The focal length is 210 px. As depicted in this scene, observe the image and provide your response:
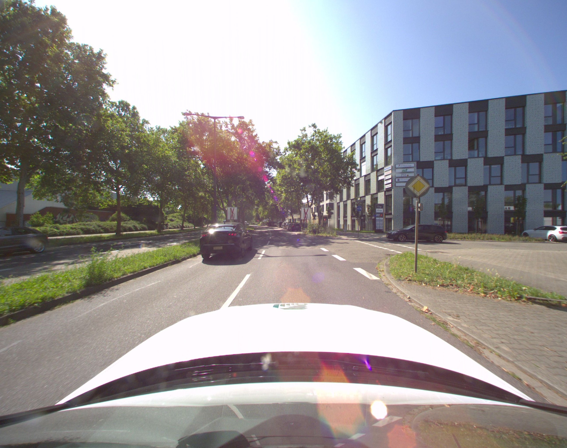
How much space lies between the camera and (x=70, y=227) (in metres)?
28.5

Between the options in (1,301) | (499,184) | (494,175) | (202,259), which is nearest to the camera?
(1,301)

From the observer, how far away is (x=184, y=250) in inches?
411

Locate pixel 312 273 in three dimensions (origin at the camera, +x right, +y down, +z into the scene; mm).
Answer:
(758, 1517, 6490)

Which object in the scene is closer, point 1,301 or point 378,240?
point 1,301

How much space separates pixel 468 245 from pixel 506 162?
75.2 feet

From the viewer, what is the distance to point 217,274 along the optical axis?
6.60 meters

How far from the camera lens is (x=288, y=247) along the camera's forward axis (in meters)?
13.7

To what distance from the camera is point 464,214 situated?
29063 mm

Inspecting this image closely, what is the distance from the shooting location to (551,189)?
90.0 ft

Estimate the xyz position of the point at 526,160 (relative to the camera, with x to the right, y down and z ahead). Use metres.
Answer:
(30.89, -7.97, 27.45)

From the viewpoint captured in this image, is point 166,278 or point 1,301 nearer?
point 1,301

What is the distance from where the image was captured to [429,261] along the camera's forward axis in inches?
293

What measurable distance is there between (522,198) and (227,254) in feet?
114

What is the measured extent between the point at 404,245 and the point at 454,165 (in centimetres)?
2363

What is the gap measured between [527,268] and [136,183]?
119 ft

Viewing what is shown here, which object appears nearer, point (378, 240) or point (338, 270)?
point (338, 270)

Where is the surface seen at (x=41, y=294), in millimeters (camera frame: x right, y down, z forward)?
(-4779, 1371, 4123)

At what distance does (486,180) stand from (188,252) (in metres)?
46.1

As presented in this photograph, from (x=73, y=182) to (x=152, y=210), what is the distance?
98.9 feet

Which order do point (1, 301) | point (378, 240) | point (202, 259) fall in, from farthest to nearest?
point (378, 240), point (202, 259), point (1, 301)

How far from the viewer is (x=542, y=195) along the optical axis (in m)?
27.0

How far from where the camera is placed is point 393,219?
31.2m
